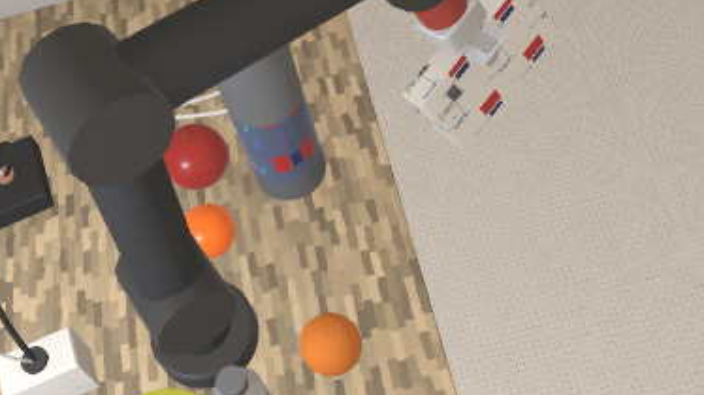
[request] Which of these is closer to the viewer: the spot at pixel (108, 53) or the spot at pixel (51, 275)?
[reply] The spot at pixel (108, 53).
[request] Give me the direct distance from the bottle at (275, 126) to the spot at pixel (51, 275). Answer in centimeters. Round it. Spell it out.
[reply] Thirty-five centimetres.
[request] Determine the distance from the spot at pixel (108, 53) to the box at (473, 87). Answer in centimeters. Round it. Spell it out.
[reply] Forty-four centimetres.
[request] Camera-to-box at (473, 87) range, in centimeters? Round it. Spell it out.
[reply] One hundred two centimetres.
